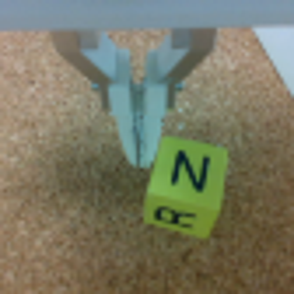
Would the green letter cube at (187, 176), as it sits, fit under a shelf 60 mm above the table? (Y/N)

Y

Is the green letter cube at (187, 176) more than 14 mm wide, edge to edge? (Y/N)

Y

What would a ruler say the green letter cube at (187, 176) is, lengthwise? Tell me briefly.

It's 46 mm long.

